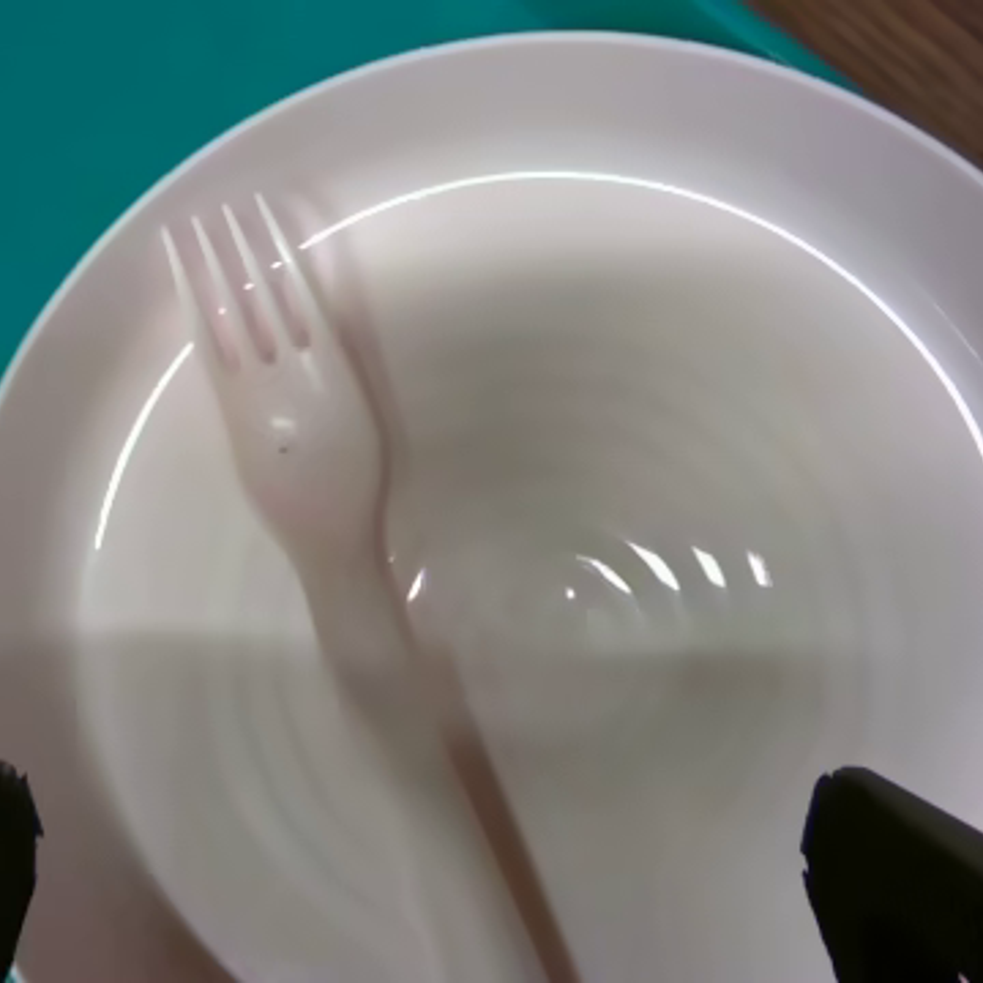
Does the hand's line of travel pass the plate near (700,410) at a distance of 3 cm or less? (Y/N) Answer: N
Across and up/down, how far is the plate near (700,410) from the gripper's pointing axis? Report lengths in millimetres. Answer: right 46 mm and up 22 mm
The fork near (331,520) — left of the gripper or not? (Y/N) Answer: Y
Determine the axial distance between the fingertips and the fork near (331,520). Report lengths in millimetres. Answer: 64 mm
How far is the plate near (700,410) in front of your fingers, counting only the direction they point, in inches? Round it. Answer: 3 in
